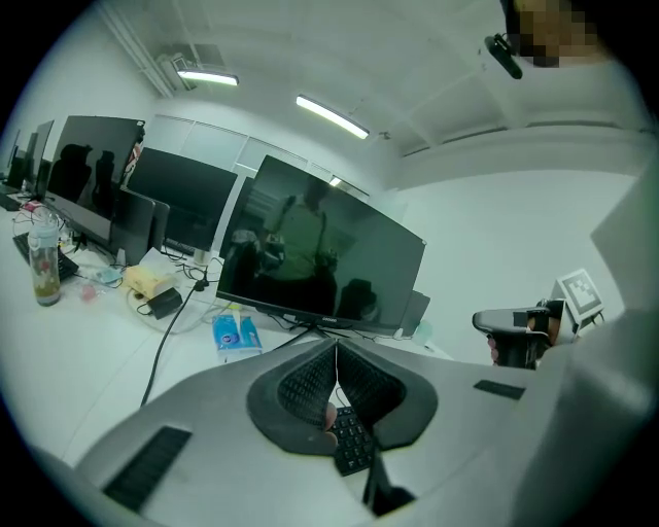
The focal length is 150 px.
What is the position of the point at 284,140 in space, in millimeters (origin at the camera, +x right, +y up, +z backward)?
(-772, 2009, -2118)

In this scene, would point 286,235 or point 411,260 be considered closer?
point 286,235

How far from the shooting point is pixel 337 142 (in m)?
2.340

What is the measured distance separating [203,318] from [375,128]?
3.494 m

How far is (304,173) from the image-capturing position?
36.3cm

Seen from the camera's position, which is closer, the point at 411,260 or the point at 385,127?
the point at 411,260

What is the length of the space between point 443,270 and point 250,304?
1884mm

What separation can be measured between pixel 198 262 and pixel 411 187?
9.122ft

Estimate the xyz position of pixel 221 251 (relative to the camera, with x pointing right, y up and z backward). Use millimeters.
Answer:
(-473, 46, -590)

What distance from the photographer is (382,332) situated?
69.5cm

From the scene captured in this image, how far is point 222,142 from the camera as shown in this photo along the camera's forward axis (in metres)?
1.841

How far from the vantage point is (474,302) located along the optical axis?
1165 millimetres

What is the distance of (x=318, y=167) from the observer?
2.426 m

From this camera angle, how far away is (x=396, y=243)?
0.498m

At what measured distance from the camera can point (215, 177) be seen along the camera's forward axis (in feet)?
1.784

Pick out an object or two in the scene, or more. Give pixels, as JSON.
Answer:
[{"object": "keyboard", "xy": [353, 442]}]

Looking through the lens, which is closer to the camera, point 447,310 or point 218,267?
point 218,267

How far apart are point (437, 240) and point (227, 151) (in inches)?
132.09
